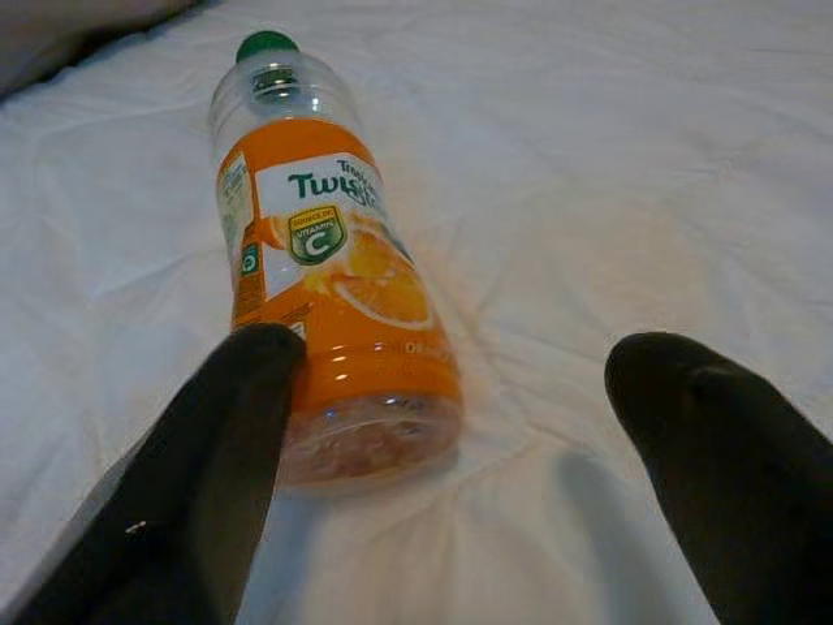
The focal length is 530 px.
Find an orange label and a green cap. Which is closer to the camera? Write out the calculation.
Orange label: pixel (322, 267), depth ≈ 12.5 cm
Green cap: pixel (264, 39), depth ≈ 21.8 cm
Comparison: 12.5 < 21.8
Answer: orange label
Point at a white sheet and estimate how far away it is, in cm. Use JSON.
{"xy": [605, 168], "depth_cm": 22.4}
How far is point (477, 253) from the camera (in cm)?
18.4
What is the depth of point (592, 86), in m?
0.285
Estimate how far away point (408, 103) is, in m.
0.270
